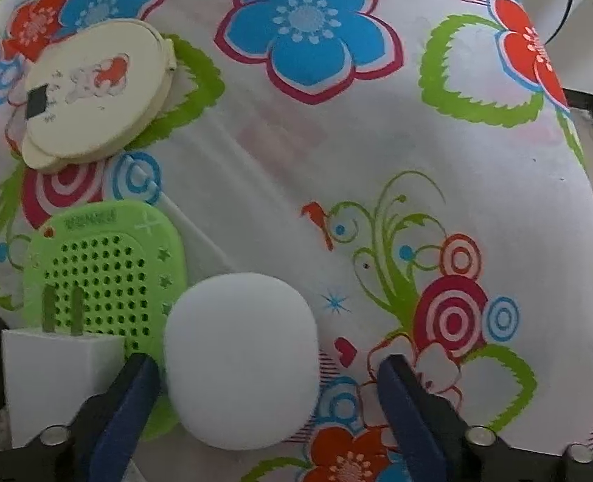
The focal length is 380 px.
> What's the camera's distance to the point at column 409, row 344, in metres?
about 0.121 metres
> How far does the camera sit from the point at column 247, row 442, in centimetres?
about 9.9 centimetres
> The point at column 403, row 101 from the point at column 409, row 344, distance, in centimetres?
about 9.1 centimetres
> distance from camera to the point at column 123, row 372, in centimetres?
about 9.6 centimetres
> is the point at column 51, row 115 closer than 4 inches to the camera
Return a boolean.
false
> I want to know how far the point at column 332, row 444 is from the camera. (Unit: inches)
about 4.5 inches
